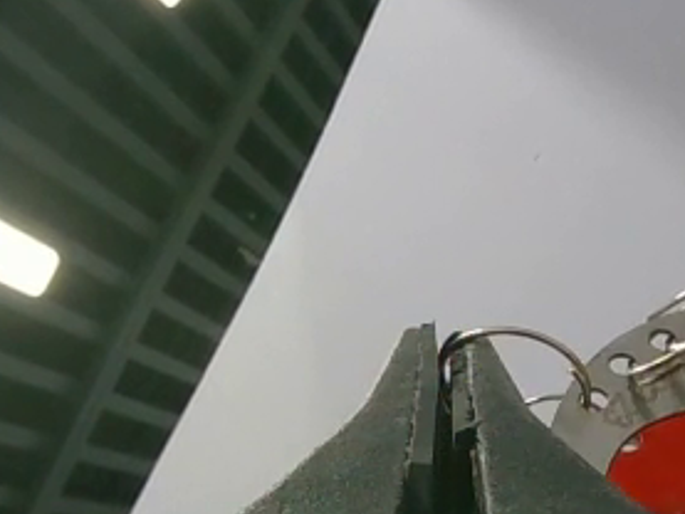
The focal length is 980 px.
- How far away from the viewer does pixel (337, 282) sit, in inches? A rough figure will do.
- about 36 inches
- Does pixel (48, 248) appear deeper in the image than pixel (127, 416)? Yes or no?
- no
- Checking: how far is pixel (421, 250) from my camera right now, in inches? A rough figure will do.
- about 35 inches
- Please report the distance between the lens and pixel (166, 500). (Unit: inches) A rough figure will do.
- about 36 inches
